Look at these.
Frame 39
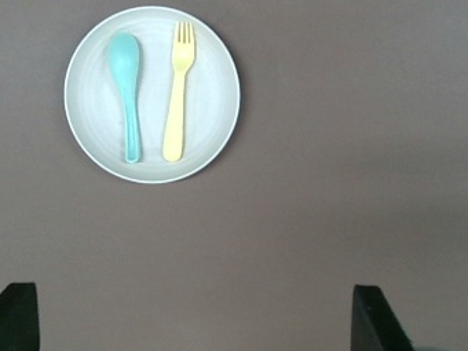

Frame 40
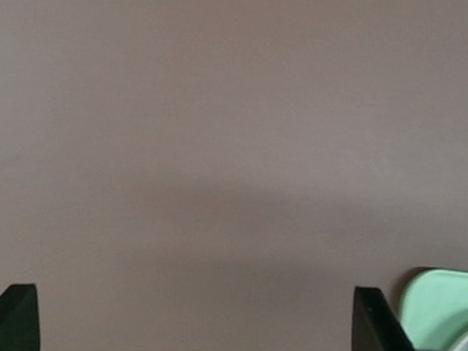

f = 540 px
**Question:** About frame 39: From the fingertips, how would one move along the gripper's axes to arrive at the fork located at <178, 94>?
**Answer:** The fingertips need to go 1.8 inches left, 2.0 inches up and 17.3 inches forward.

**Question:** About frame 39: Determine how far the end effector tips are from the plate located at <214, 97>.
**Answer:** roughly 17.5 inches

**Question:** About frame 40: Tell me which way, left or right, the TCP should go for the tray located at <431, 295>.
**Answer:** Easy: right.

